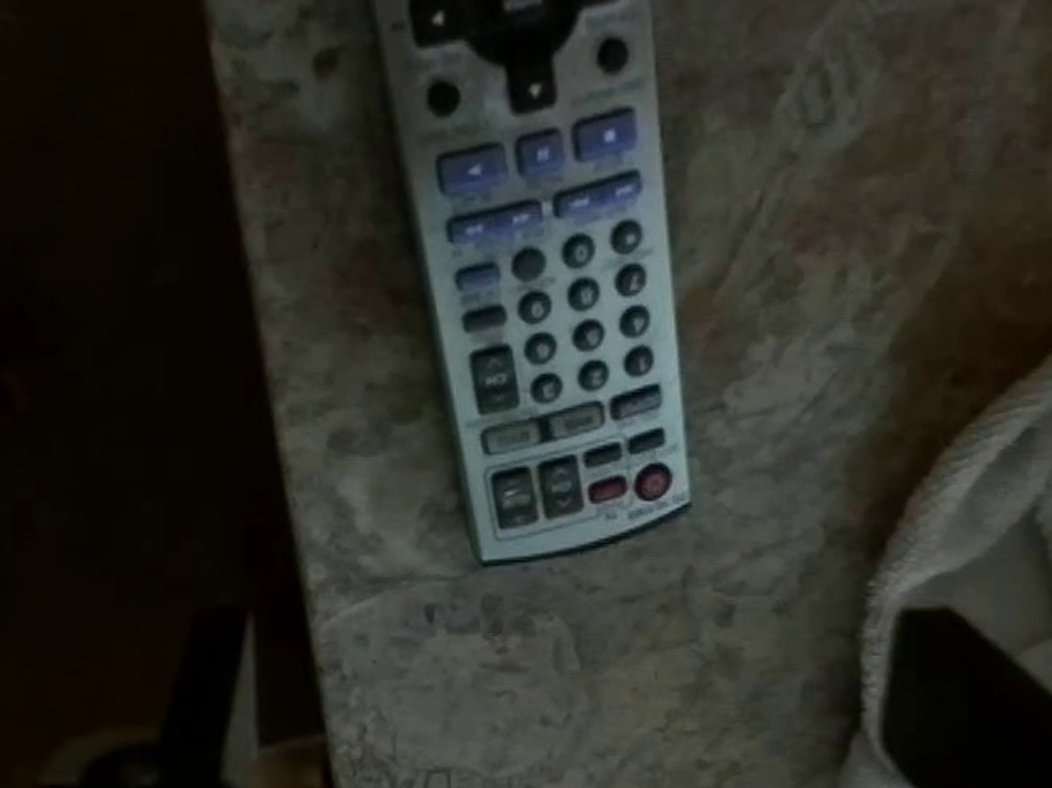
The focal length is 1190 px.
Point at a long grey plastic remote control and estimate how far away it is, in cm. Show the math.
Position in the image: (555, 270)
Edges: (416, 238), (666, 193)
Span in pixels = sqrt((666 - 416)^2 + (238 - 193)^2) = 254 px
Physical span: about 5.0 cm
Depth = focal length * physical span / span in pixels = 1190 * 5.0 / 254 = 23.4 cm
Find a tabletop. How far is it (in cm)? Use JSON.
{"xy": [492, 748], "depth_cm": 29.7}
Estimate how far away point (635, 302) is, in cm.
23.8
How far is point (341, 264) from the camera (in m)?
0.244
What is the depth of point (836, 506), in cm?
28.6
